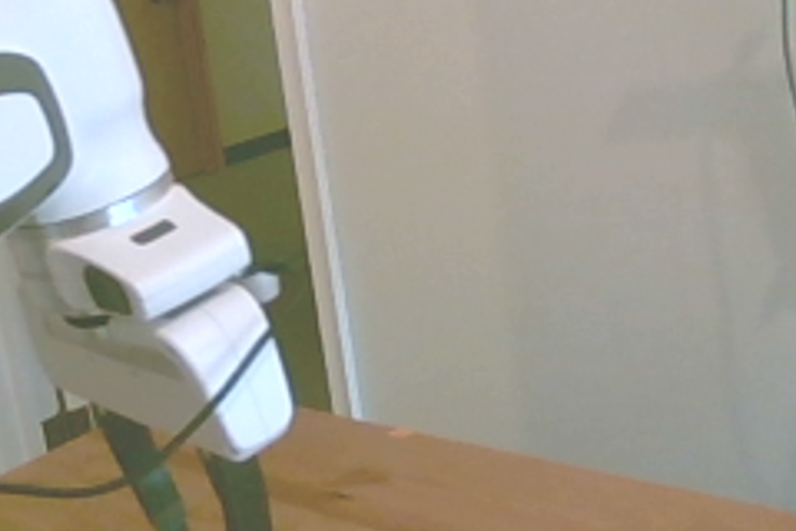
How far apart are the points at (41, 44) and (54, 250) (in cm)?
9.8
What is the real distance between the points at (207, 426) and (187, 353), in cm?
4.8
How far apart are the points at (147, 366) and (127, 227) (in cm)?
7.3
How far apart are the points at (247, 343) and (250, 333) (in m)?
0.005
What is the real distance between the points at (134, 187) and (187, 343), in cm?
8.3
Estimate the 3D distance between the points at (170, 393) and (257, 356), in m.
0.06
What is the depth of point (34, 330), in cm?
73.9
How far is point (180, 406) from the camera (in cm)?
63.9
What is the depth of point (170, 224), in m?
0.63
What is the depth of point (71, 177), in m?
0.61
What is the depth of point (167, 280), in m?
0.59
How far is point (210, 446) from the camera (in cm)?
65.1
